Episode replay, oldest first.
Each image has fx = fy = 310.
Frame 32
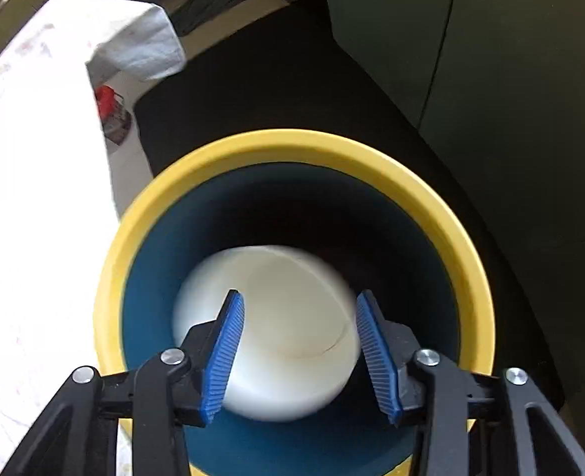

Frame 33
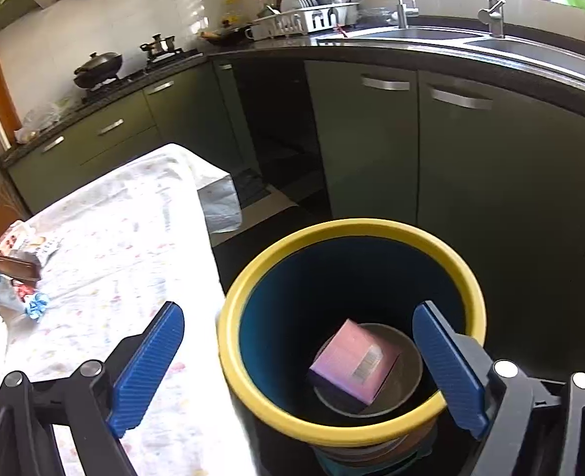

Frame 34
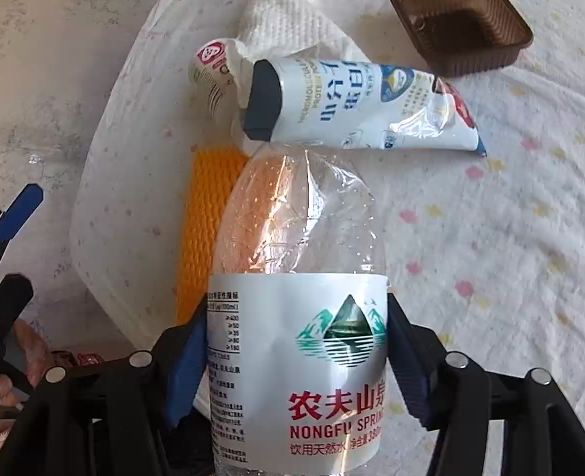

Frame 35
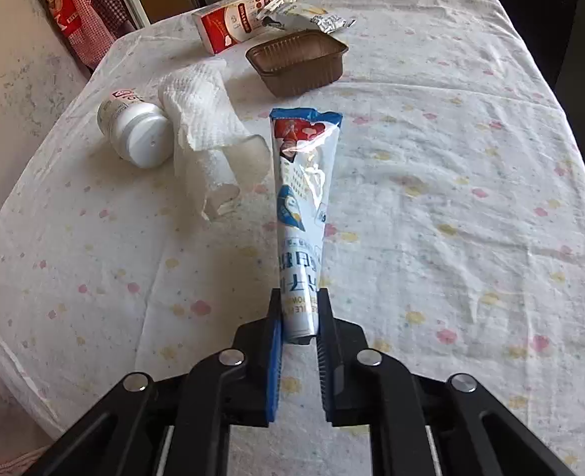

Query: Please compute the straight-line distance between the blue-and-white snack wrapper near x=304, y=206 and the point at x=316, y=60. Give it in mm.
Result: 131mm
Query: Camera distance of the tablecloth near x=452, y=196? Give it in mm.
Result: 148mm
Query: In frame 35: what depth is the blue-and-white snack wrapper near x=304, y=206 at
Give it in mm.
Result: 118mm
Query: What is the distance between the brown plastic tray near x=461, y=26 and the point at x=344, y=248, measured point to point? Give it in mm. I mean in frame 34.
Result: 162mm
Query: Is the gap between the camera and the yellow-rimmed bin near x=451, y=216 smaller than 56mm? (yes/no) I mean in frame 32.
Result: no
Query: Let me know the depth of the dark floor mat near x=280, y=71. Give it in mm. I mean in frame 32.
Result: 882mm
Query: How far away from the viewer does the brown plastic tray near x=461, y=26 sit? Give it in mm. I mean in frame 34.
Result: 134mm
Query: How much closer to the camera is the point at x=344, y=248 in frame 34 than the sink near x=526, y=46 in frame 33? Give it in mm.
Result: 406mm
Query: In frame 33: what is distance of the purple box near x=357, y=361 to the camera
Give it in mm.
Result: 307mm
